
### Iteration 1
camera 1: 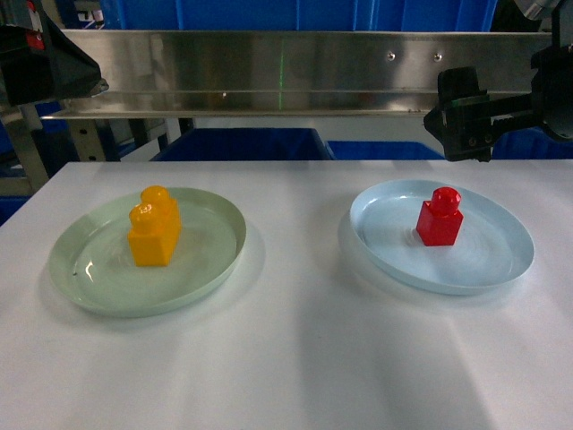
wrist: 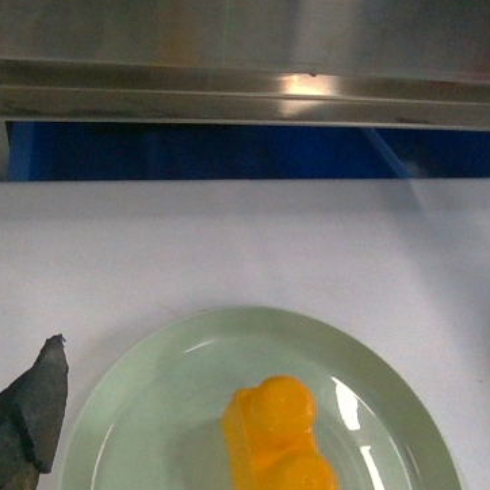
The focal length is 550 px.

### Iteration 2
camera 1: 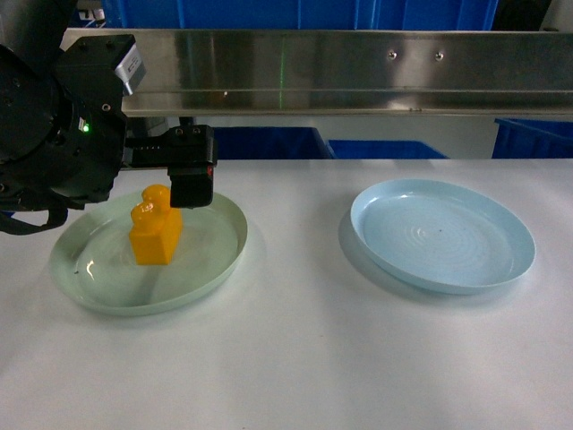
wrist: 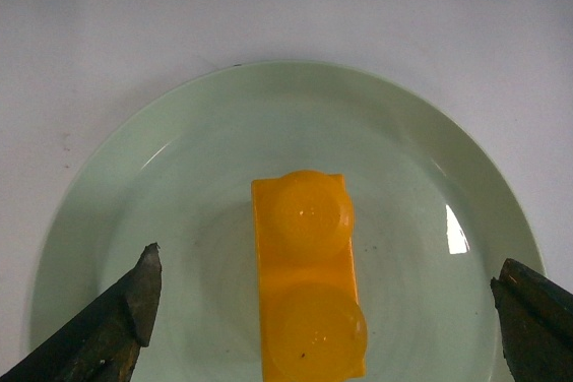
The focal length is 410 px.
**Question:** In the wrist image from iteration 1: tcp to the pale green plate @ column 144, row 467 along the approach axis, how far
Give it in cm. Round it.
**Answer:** I'd say 9cm.

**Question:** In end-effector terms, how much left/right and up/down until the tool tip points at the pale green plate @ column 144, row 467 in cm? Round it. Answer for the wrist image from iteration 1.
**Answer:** Go 5cm to the left and 13cm down.

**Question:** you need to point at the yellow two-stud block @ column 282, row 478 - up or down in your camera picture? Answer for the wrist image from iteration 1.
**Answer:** The answer is down.

